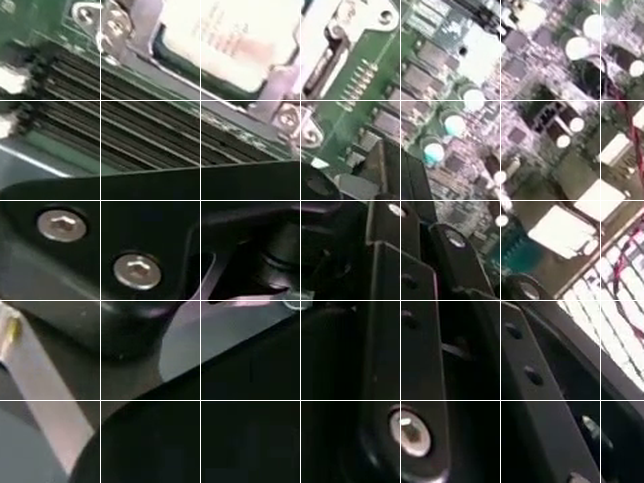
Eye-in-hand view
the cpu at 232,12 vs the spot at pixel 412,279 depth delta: 93 mm.
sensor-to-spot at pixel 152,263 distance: 76 mm.
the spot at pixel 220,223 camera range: 92 mm.
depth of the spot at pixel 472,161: 226 mm.
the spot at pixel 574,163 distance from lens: 214 mm.
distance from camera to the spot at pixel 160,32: 194 mm.
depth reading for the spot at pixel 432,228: 125 mm.
